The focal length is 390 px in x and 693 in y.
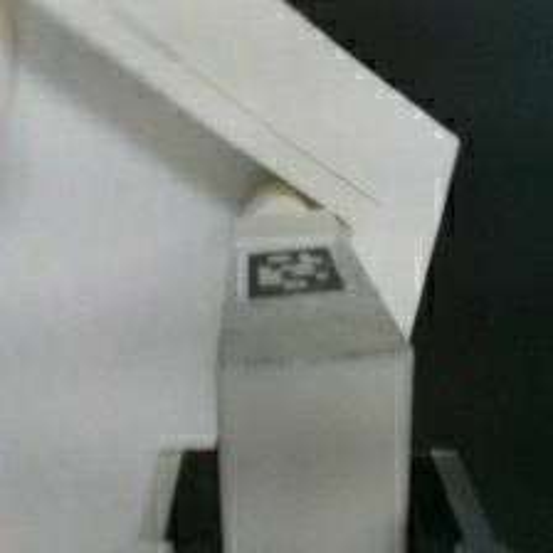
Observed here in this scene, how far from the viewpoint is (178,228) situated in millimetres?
148

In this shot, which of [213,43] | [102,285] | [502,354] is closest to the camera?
[213,43]

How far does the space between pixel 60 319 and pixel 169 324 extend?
0.040 metres

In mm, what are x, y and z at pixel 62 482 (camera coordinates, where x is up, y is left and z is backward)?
(-48, 88, -158)

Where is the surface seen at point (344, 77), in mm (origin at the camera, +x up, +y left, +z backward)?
(34, -20, -121)

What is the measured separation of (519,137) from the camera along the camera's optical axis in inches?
6.24

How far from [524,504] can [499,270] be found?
6.8cm

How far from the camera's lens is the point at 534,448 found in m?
0.179

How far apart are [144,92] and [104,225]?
0.032m

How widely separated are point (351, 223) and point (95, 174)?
0.306ft

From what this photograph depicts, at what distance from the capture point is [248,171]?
5.79 inches

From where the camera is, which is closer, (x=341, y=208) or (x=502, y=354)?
(x=341, y=208)

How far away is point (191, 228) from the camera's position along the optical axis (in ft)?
0.488

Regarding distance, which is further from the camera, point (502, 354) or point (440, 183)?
point (502, 354)

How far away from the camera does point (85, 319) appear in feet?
0.492

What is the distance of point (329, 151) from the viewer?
4.86 inches

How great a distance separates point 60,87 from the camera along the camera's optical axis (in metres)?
0.138

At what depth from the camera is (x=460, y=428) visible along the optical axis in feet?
0.570

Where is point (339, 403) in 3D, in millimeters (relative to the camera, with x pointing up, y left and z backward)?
(-12, -10, -63)

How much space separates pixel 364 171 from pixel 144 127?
0.260ft

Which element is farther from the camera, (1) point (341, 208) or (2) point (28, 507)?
(2) point (28, 507)

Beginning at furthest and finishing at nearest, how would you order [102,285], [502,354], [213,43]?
[502,354], [102,285], [213,43]

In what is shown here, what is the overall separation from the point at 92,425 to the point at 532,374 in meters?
0.188
